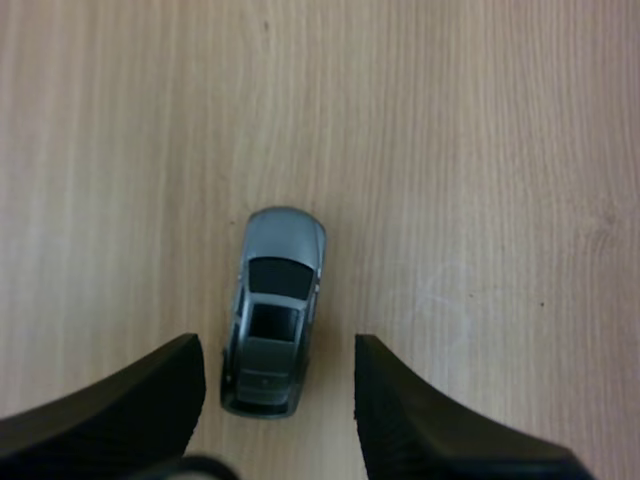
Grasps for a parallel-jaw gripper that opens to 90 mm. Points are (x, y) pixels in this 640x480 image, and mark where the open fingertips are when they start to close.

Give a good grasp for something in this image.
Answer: [[203, 297], [345, 317]]

